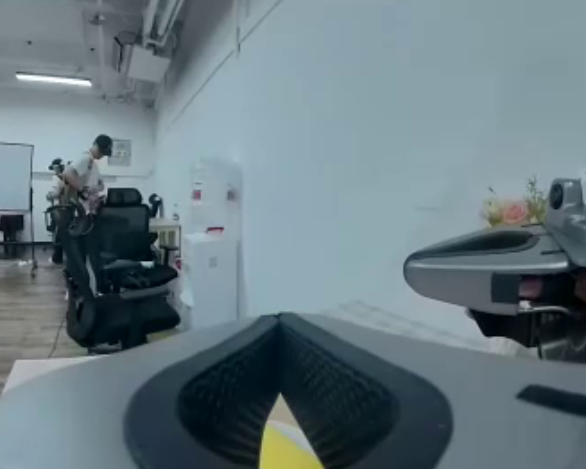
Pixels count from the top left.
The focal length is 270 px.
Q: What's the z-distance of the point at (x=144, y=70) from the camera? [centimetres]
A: 289.3 cm
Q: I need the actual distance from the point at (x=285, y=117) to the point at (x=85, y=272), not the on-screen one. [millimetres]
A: 1226 mm
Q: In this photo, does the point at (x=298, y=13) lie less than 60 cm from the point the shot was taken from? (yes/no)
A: no
